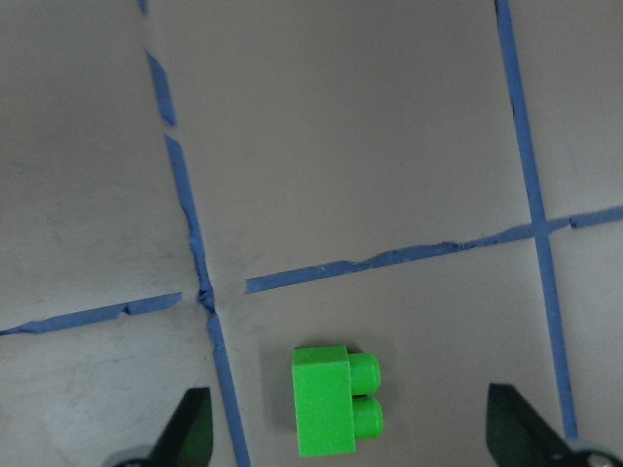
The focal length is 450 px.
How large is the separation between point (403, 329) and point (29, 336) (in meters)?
0.265

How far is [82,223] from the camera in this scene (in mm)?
311

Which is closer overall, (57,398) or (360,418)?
(360,418)

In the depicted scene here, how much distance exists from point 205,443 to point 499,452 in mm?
90

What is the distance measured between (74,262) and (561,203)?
1.129 ft

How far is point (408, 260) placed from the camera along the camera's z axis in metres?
0.317

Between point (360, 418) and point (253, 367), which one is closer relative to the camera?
point (360, 418)

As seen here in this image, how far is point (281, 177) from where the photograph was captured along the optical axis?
0.310 metres

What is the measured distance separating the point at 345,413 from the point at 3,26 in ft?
1.124

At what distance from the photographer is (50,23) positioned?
0.299m

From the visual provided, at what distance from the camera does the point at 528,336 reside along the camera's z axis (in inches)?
12.72

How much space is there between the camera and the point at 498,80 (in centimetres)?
30.7

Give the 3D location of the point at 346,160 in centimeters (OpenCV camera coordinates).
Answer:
(2.0, -4.9, 31.0)

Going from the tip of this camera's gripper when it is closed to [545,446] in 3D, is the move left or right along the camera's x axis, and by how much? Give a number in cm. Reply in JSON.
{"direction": "right", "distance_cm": 4.5}

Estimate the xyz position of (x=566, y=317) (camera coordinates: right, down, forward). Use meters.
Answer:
(0.180, 0.063, 0.324)

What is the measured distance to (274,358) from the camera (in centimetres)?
32.1

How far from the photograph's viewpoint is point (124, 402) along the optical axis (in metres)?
0.323

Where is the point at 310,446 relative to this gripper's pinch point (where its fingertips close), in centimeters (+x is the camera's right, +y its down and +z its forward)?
(-1.6, 8.0, 13.1)

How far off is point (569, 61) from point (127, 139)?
308 mm

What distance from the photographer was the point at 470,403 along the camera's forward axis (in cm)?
32.6

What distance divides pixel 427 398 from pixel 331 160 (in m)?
0.185

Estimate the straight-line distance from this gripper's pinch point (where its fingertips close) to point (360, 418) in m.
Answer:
0.152

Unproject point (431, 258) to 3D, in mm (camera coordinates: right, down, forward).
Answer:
(80, 20, 317)

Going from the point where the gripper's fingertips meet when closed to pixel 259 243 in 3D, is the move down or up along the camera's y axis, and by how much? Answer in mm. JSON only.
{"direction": "up", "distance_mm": 51}
